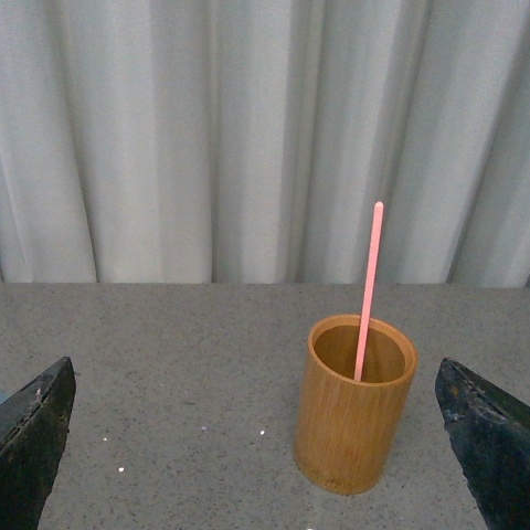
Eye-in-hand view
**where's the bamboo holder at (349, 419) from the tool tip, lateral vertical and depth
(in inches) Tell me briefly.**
That's 3.7 in right, 7.4 in down and 5.9 in forward.

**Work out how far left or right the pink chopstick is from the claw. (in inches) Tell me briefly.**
4.8 in right.

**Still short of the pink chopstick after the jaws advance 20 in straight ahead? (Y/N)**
N

